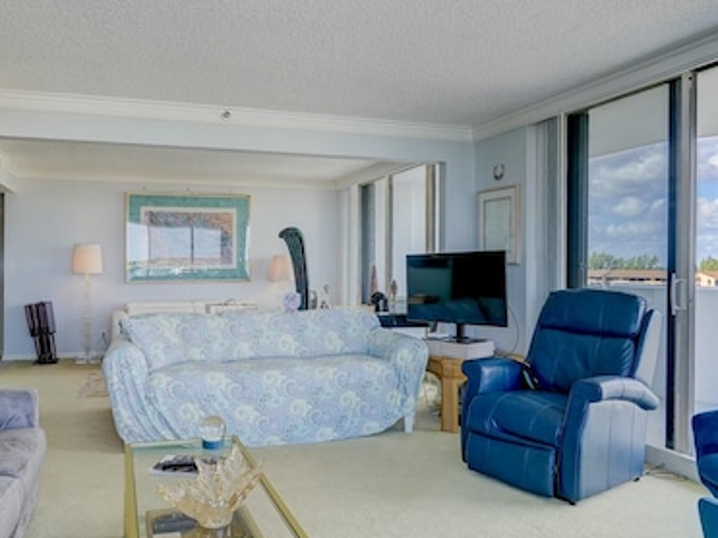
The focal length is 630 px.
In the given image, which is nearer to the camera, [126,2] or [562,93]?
[126,2]

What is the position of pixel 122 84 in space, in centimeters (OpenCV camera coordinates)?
(-164, -128, 427)

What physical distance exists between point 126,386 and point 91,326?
187 inches

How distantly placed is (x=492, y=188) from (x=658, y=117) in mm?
1707

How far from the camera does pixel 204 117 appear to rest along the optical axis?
4902 millimetres

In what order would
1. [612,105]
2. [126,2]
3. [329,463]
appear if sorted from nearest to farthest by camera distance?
[126,2], [329,463], [612,105]

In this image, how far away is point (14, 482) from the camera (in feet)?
6.92

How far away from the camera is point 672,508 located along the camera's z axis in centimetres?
313

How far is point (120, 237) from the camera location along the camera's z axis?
324 inches

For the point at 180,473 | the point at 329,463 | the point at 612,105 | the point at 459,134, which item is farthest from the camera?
the point at 459,134

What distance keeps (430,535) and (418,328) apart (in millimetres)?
3245

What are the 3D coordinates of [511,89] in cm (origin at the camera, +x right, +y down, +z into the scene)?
(110, -129, 456)

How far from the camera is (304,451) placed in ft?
13.0

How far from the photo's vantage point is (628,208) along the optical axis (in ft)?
13.9

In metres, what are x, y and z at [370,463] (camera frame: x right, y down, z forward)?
(0.07, 1.16, 3.75)

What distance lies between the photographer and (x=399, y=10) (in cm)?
310

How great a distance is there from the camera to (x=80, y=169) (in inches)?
297

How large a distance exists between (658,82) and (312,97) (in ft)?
7.61

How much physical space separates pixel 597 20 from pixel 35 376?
6249 mm

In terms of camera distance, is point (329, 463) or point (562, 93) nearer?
point (329, 463)

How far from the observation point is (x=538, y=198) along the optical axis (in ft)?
16.6

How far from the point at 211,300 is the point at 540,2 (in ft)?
21.3

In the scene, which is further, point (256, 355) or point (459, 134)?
point (459, 134)
